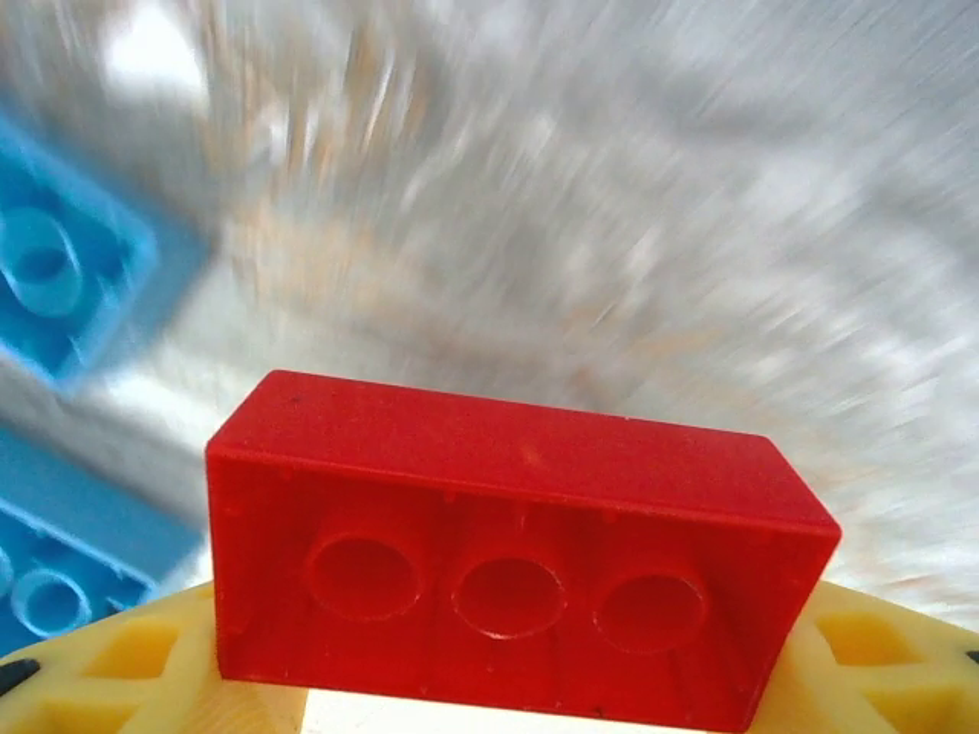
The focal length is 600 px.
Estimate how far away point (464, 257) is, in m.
0.122
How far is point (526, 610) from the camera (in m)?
0.062
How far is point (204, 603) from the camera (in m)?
0.077
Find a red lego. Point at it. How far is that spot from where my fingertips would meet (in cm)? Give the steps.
Where the fingertips would meet: pixel (498, 593), depth ~ 9.3 cm
Red lego: pixel (419, 543), depth ~ 6.0 cm
Forward = object depth - fingertip depth = 6.0 - 9.3 = -3.3 cm
Right of the fingertips ~ -0.8 cm
Down from the fingertips ~ -1.8 cm
Total distance = sqrt(forward**2 + right**2 + down**2) = sqrt((-3.3)**2 + (-0.8)**2 + (-1.8)**2) = 3.8 cm
